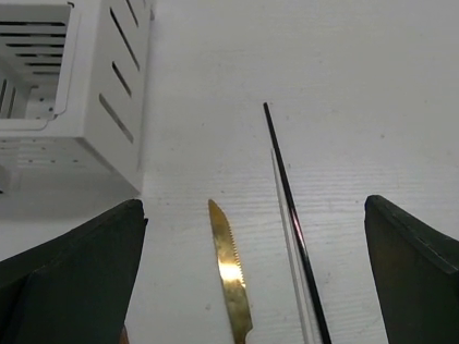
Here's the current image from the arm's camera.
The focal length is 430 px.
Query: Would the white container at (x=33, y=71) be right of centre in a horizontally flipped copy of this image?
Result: yes
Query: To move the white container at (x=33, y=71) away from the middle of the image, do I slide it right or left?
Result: left
